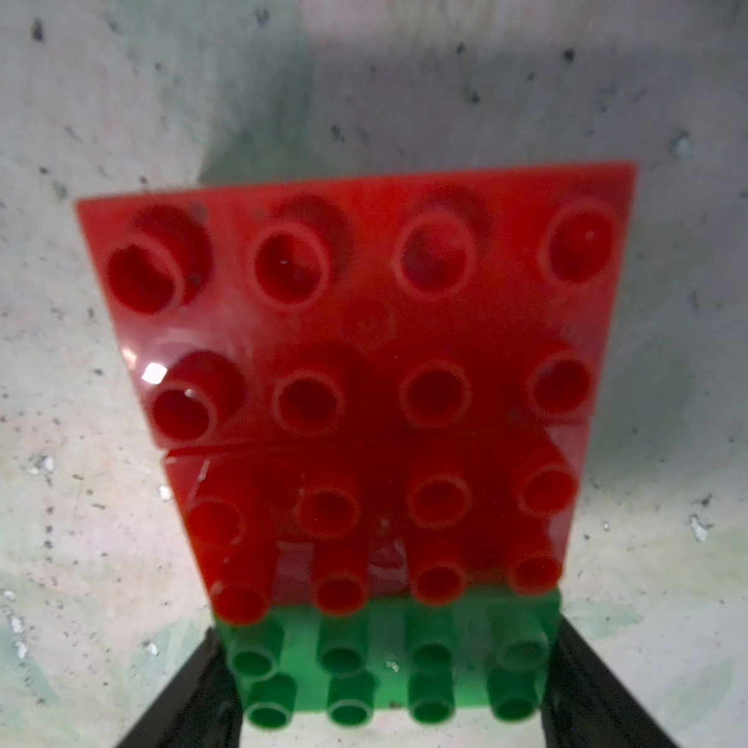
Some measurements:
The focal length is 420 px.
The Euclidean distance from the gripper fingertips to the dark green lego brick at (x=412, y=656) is 23 millimeters.
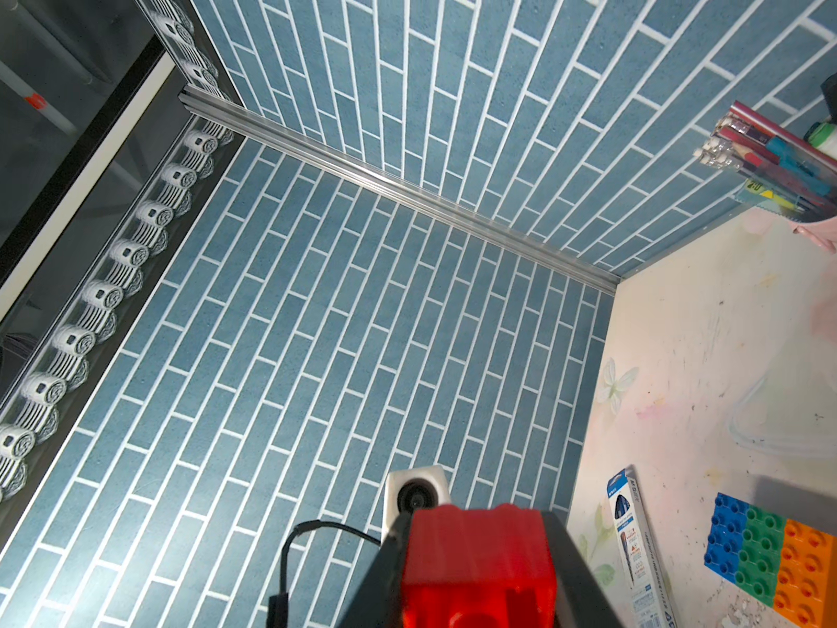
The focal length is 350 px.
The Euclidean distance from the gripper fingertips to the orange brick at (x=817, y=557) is 308 millimeters.
